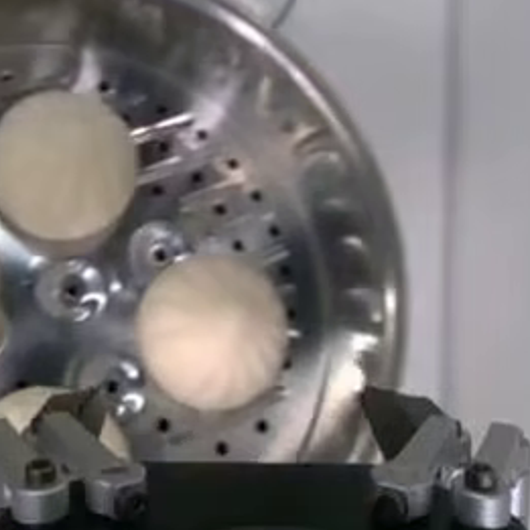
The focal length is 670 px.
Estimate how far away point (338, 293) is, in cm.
35.2
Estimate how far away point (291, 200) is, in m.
0.38
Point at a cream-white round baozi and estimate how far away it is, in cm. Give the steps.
Position in the image: (210, 315)
Opposite edges: (212, 254), (212, 409)
Size in the image = 409 - 254 = 155 px
Actual size ≈ 7.4 cm
Depth = focal length × actual size / size in the image = 670 × 7.4 / 155 = 32.0 cm
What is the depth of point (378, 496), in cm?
14.9
